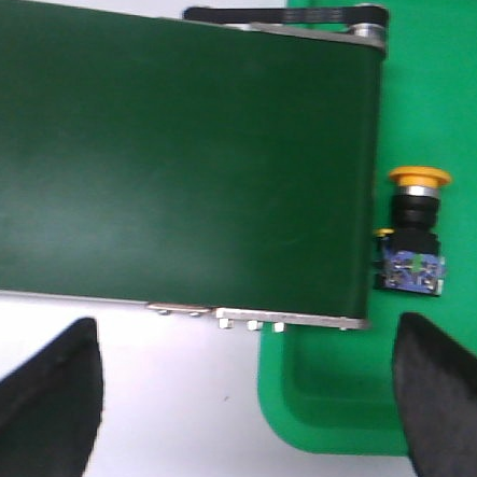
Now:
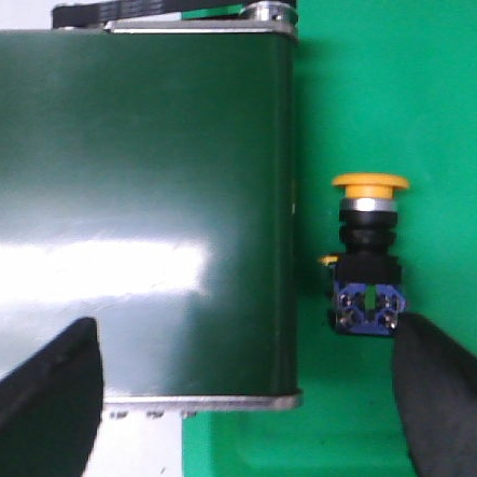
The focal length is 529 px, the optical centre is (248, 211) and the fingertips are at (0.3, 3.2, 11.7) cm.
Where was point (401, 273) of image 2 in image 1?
[440, 247]
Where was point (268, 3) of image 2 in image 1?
[368, 25]
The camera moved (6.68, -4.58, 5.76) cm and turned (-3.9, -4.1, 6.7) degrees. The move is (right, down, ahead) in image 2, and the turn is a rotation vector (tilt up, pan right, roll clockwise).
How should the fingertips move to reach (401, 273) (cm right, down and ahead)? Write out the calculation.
Match in image 1: (440, 247)
Lens distortion: small
Without the rotation = (440, 247) rotated by (3.9, 4.1, -6.7) degrees = (485, 186)
Parallax in y = 186 - 273 = -87 px
Pixels from centre = 186 - 211 = -25 px
Depth = (focal length × move down - pixels from centre × move ahead) / parallax = (529 × (-4.58) - (-25) × 5.76) / (-87) = (-2422.82 - (-144)) / (-87) = -2278.82 / (-87) = 26.2 cm
Right of the camera = (x - centre x) × depth / focal length = (401 - 248) × 26.2 / 529 = 7.6 cm
Down from the camera = (y - centre y) × depth / focal length = (273 - 211) × 26.2 / 529 = 3.1 cm
Offset = (right, down, depth) - fingertips = (7.6, 3.1, 26.2) - (0.3, 3.2, 11.7) = (7.3, -0.1, 14.5) cm
Is that point where the fingertips would close? no
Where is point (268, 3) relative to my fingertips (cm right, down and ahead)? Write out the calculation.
Match in image 1: (368, 25)
Lens distortion: small
Without the rotation = (368, 25) rotated by (3.9, 4.1, -6.7) degrees = (386, -36)
Parallax in x = 386 - 268 = 118 px
Pixels from centre = 386 - 248 = 138 px
Depth = (focal length × move right - pixels from centre × move ahead) / parallax = (529 × 6.68 - 138 × 5.76) / 118 = (3533.72 - 794.88) / 118 = 2738.84 / 118 = 23.2 cm
Right of the camera = (x - centre x) × depth / focal length = (268 - 248) × 23.2 / 529 = 0.9 cm
Down from the camera = (y - centre y) × depth / focal length = (3 - 211) × 23.2 / 529 = -9.1 cm
Offset = (right, down, depth) - fingertips = (0.9, -9.1, 23.2) - (0.3, 3.2, 11.7) = (0.6, -12.3, 11.5) cm
Is that point where the fingertips would close? no
